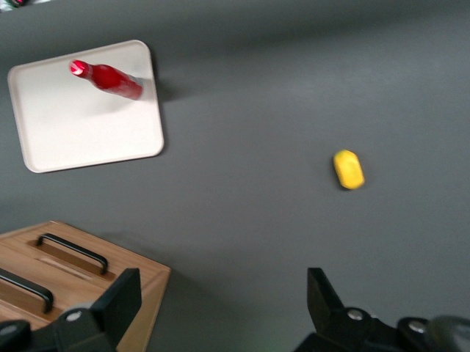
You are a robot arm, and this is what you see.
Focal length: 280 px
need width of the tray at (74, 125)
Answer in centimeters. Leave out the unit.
27
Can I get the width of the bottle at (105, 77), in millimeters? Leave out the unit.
48
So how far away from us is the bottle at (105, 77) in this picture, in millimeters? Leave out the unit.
521
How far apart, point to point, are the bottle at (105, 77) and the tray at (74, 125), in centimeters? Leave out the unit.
24
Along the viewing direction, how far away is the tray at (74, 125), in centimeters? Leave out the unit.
69
